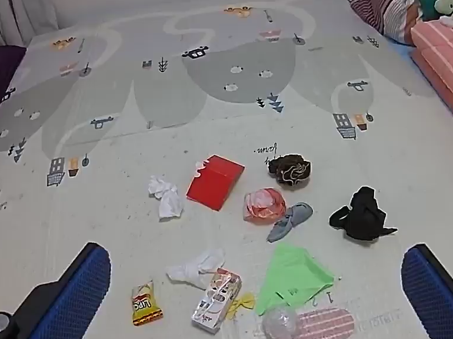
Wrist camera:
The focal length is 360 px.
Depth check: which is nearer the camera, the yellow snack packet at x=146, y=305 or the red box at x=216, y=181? the yellow snack packet
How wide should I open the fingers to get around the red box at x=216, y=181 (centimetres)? 9.6 cm
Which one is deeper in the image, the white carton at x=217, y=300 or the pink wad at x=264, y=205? the pink wad
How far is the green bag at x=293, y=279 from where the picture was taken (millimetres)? 710 mm
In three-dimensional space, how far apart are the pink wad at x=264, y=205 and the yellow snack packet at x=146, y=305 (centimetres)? 33.1 cm
